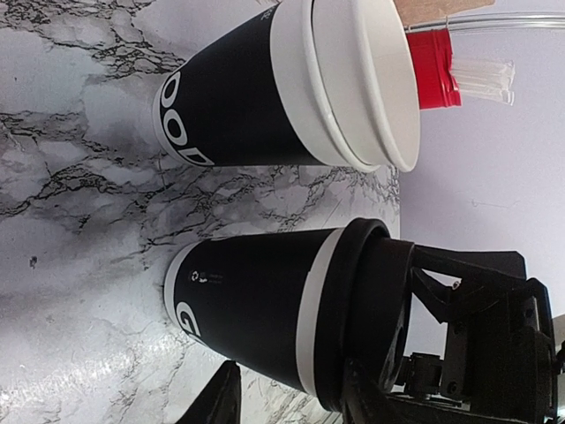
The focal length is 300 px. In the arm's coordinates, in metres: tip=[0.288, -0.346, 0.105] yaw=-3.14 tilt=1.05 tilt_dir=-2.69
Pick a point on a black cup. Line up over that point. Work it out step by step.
Black cup: at (289, 304)
Spot straight below the gripper: (290, 373)
Error right in the picture ~ 0.008 m
Error up in the picture ~ 0.022 m
Picture right, in the arm's axes = (cos(yaw), sin(yaw)) = (cos(-3.14), sin(-3.14)) = (-1.000, -0.002)
Picture up, in the arm's axes = (-sin(yaw), cos(yaw)) = (0.002, -1.000)
Move = error right * picture right + error up * picture up = 0.008 * (-1.000, -0.002) + 0.022 * (0.002, -1.000) = (-0.008, -0.022) m
Goal = tip + move = (0.288, -0.346) + (-0.008, -0.022) = (0.280, -0.368) m
Distance to move = sqrt((-0.008)**2 + (-0.022)**2) = 0.023 m
Lined up to begin with (within 0.02 m)? 0.023 >= 0.02, so no
